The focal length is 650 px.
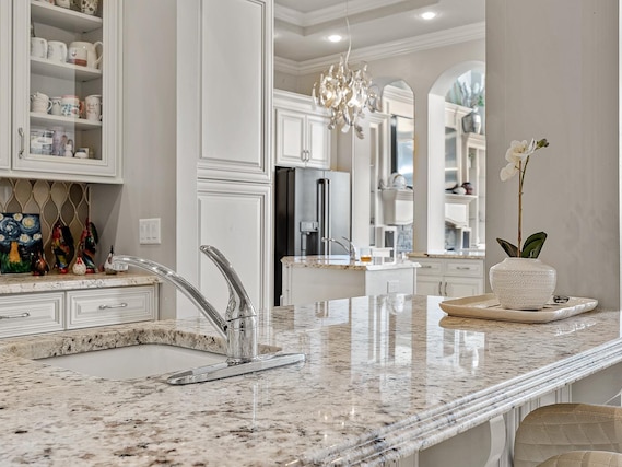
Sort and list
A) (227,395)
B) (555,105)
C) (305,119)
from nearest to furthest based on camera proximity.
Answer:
1. (227,395)
2. (555,105)
3. (305,119)

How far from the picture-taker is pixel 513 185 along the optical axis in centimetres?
209

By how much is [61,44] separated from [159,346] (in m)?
2.03

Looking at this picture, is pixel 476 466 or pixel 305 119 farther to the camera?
pixel 305 119

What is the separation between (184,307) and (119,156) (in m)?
0.80

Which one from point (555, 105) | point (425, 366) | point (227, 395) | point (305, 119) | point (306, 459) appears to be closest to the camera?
point (306, 459)

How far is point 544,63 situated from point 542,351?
3.86 ft

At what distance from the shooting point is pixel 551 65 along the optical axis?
6.63 ft

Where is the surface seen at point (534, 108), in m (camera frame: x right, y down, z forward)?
(0.71, -0.40, 2.06)

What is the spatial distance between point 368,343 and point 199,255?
1.86 meters

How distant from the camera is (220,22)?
3.11m

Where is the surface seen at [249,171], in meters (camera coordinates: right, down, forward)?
(-0.31, -0.31, 3.26)

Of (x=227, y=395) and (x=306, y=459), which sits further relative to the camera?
(x=227, y=395)

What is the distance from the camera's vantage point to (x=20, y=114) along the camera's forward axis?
273 cm

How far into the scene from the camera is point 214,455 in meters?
0.63

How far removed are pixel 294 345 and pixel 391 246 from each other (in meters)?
5.93

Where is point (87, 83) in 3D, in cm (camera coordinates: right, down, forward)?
(-104, -70, 301)

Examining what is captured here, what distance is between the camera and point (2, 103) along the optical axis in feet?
8.78

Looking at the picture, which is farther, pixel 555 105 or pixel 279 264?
pixel 279 264

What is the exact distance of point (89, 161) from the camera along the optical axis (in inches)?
117

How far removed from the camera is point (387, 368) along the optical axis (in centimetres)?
102

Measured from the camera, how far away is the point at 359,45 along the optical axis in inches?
250

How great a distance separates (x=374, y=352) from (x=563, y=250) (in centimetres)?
107
